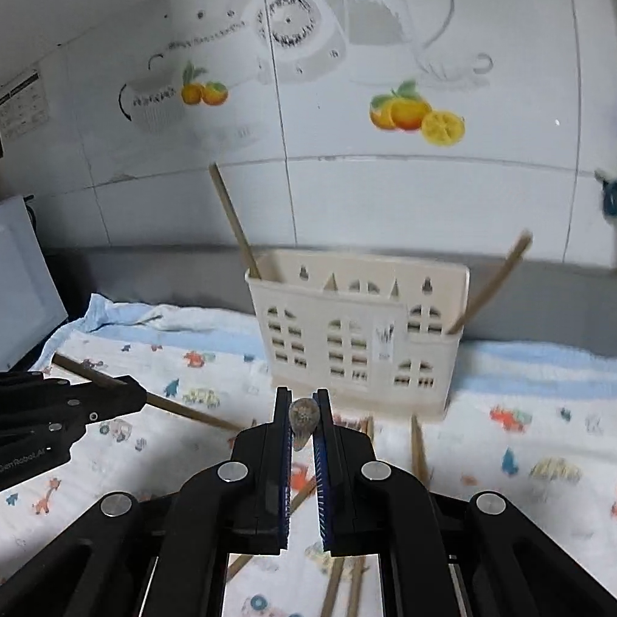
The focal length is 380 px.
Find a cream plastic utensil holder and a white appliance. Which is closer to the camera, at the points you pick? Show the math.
Cream plastic utensil holder: pixel (360, 327), depth ≈ 30.8 cm
White appliance: pixel (9, 305), depth ≈ 47.0 cm
Compare the depths: 30.8 < 47.0
Answer: cream plastic utensil holder
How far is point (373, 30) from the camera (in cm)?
29.8
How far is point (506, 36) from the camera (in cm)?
25.4
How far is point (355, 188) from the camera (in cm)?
40.3
